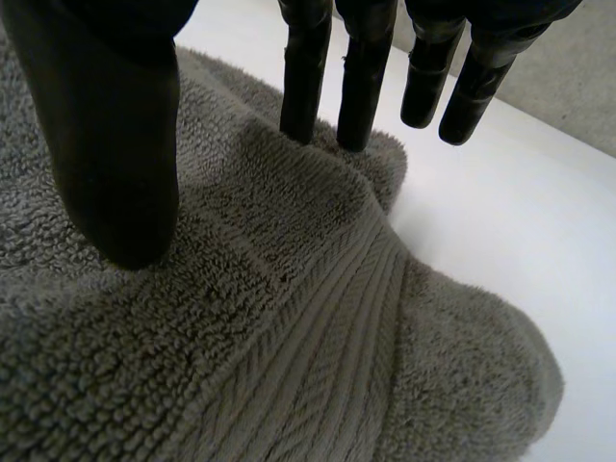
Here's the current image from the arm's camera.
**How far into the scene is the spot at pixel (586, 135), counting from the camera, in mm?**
533 millimetres

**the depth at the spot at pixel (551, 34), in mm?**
503 millimetres

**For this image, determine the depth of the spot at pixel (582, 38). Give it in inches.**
19.2 inches

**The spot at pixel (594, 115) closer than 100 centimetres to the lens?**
yep

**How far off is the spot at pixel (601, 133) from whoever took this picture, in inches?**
20.6 inches

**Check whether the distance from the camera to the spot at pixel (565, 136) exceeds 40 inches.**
nope

